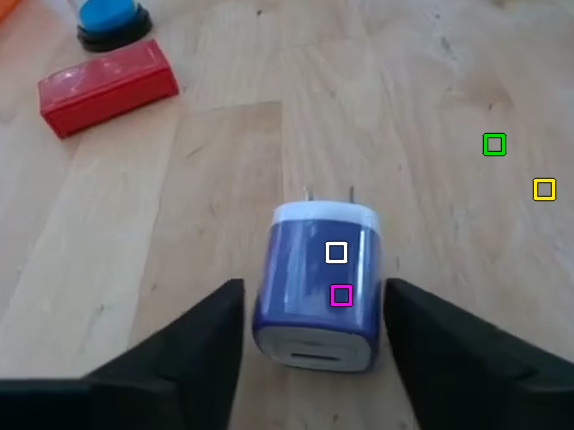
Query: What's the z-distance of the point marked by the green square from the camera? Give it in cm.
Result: 15.1 centimeters
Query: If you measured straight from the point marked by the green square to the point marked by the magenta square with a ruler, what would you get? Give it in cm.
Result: 9.9 centimeters
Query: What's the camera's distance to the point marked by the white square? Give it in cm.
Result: 9.4 centimeters
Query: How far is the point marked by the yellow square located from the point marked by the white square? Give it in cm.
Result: 8.6 centimeters
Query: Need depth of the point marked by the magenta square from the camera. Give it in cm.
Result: 8.9 centimeters
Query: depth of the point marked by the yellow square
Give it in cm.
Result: 13.6 centimeters
